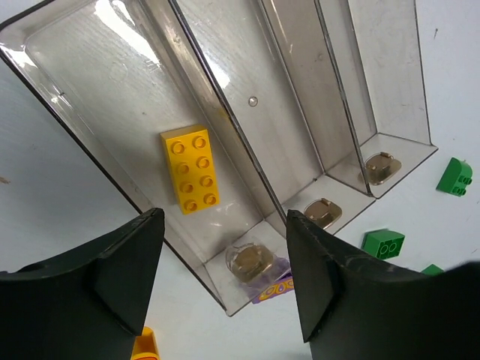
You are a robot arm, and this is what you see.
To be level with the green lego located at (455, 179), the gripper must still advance 0.172 m.
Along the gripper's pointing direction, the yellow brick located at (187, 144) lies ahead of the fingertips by 0.074 m.
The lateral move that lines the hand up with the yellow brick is 0.029 m left.
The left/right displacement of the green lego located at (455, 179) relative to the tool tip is 0.302 m right.
